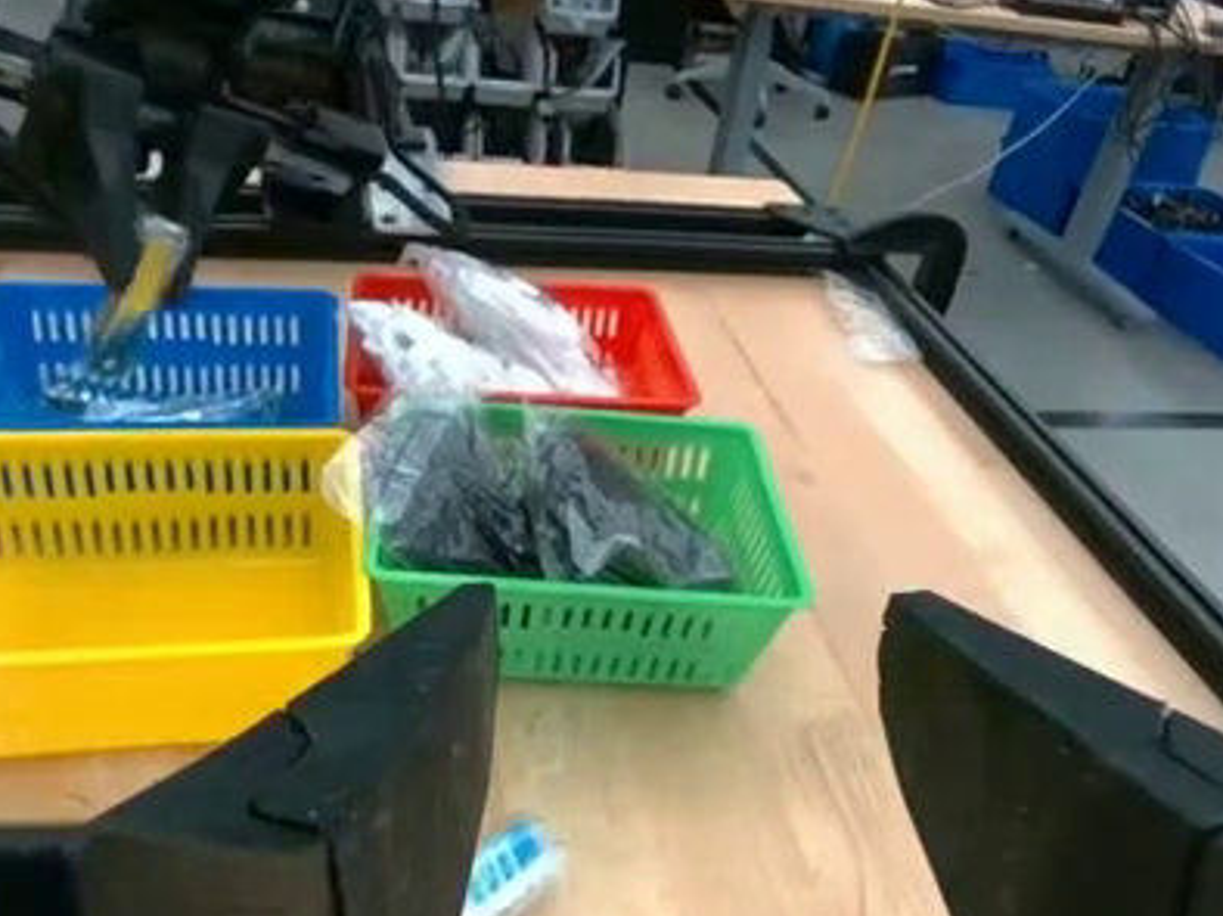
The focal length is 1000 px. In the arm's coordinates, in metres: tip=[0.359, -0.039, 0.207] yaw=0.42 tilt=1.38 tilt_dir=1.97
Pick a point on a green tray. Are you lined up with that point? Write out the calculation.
Green tray: at (606, 634)
Where the gripper would land if lowered straight down: below the image
Error right in the image ≈ 0.015 m
Error up in the image ≈ 0.177 m
Image right, in the arm's axes = (cos(yaw), sin(yaw)) = (cos(0.42), sin(0.42)) = (0.913, 0.408)
Image up, in the arm's axes = (-sin(yaw), cos(yaw)) = (-0.408, 0.913)
Move = error right × image right + error up × image up = 0.015 × (0.913, 0.408) + 0.177 × (-0.408, 0.913) = (-0.059, 0.168) m
New position = tip + move = (0.359, -0.039) + (-0.059, 0.168) = (0.300, 0.129) m
Distance to move = √((-0.059)² + 0.168²) = 0.178 m
Lined up (within 0.02 m)? 0.178 ≥ 0.02, so no
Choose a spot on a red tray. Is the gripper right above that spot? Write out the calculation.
Red tray: at (535, 343)
Where the gripper would land if lowered straight down: below the image
Error right in the image ≈ -0.019 m
Error up in the image ≈ 0.323 m
Image right, in the arm's axes = (cos(yaw), sin(yaw)) = (cos(0.42), sin(0.42)) = (0.913, 0.408)
Image up, in the arm's axes = (-sin(yaw), cos(yaw)) = (-0.408, 0.913)
Move = error right × image right + error up × image up = -0.019 × (0.913, 0.408) + 0.323 × (-0.408, 0.913) = (-0.149, 0.287) m
New position = tip + move = (0.359, -0.039) + (-0.149, 0.287) = (0.210, 0.248) m
Distance to move = √((-0.149)² + 0.287²) = 0.323 m
Lined up (within 0.02 m)? 0.323 ≥ 0.02, so no
